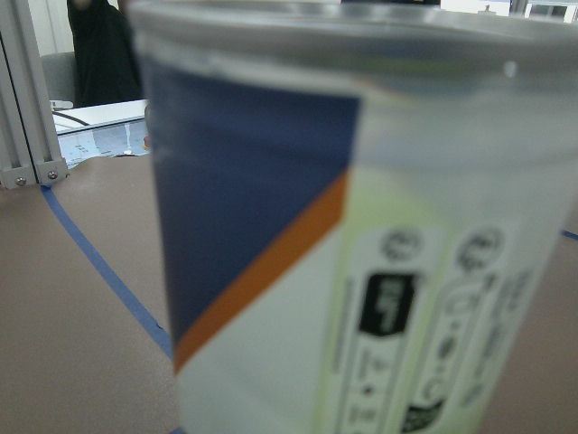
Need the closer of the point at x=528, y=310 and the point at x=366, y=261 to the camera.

point at x=366, y=261

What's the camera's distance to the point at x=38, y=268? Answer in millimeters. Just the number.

348

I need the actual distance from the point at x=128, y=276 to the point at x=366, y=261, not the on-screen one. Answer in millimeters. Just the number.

236

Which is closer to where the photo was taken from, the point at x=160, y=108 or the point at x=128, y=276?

point at x=160, y=108

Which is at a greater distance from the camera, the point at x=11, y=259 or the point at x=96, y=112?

point at x=96, y=112

